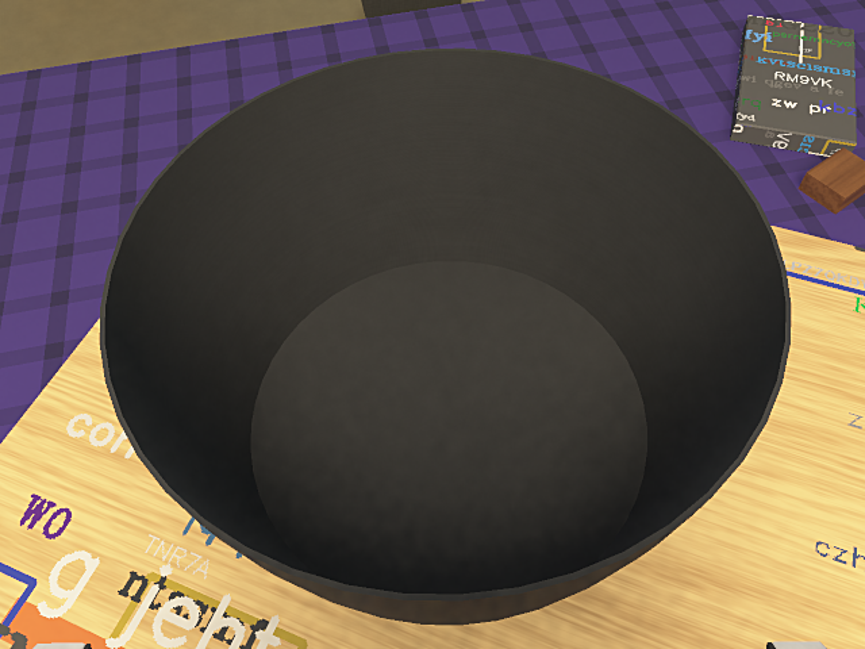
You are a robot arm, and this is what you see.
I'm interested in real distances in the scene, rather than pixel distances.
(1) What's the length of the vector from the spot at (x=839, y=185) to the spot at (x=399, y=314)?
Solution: 22.3 centimeters
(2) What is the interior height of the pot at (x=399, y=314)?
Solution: 10.3 centimeters
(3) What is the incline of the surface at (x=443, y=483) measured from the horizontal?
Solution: 0°
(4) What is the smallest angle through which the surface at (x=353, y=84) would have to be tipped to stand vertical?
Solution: 4°
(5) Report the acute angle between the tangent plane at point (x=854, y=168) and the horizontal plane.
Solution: 0°
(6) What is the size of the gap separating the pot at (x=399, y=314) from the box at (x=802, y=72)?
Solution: 13.6 centimeters
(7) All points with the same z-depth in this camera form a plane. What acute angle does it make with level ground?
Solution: 34°
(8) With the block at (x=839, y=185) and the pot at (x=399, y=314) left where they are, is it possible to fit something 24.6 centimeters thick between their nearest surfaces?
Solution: No
